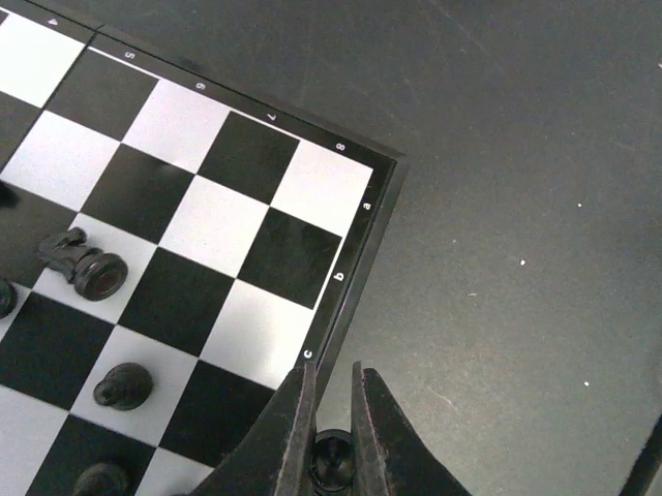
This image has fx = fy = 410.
**Question:** Next: the spot at pixel column 491, row 238 or the spot at pixel column 251, row 404, which is closer to the camera? Tell me briefly.
**Answer:** The spot at pixel column 251, row 404 is nearer.

**Question:** Give me the depth of the spot at pixel column 209, row 203. Tell me briefly.
**Answer:** The depth is 15.7 cm.

**Question:** I need to know which of the spot at pixel column 549, row 36 and the spot at pixel column 78, row 277 is farther from the camera. Tell me briefly.
**Answer:** The spot at pixel column 549, row 36 is the farther one.

**Question:** Find the distance between the spot at pixel column 202, row 383 and the camera. Tell me briefly.
**Answer:** The camera is 14.3 cm from the spot at pixel column 202, row 383.

